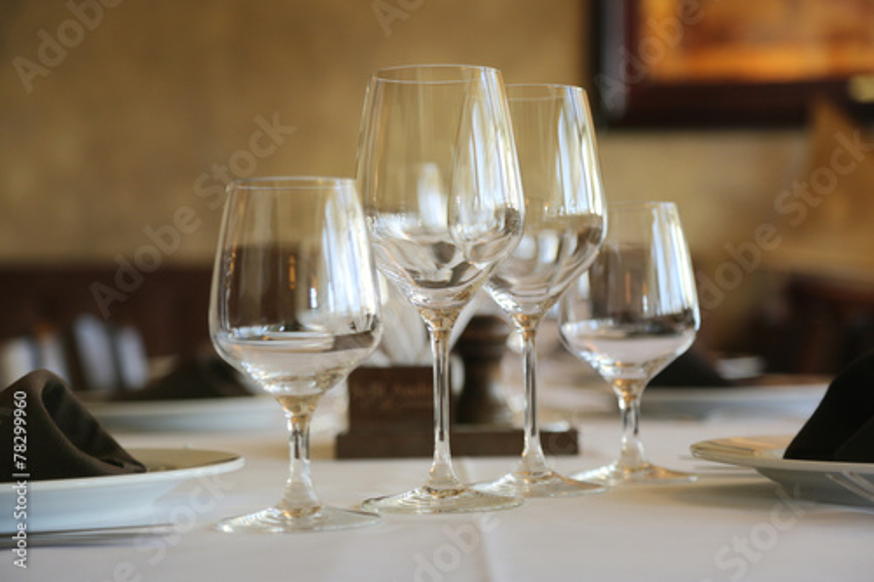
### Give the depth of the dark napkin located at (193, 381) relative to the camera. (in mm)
1512 millimeters

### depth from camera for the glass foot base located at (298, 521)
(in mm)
875 millimeters

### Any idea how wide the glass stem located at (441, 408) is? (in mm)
8 millimeters

